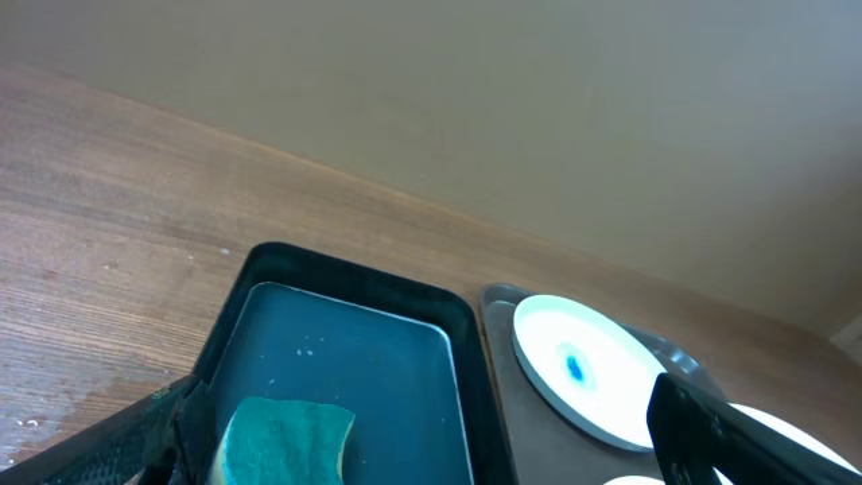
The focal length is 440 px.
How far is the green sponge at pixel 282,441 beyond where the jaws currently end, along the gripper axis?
About 8.8 centimeters.
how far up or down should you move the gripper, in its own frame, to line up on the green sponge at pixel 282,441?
It's 12.1 centimeters down.
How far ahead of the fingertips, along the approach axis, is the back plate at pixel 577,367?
27.0 centimeters.
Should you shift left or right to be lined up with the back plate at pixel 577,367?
Right!
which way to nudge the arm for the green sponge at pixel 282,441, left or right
The green sponge at pixel 282,441? left.
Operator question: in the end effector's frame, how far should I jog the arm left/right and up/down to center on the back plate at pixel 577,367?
It's 14.6 centimeters right and 23.3 centimeters down.
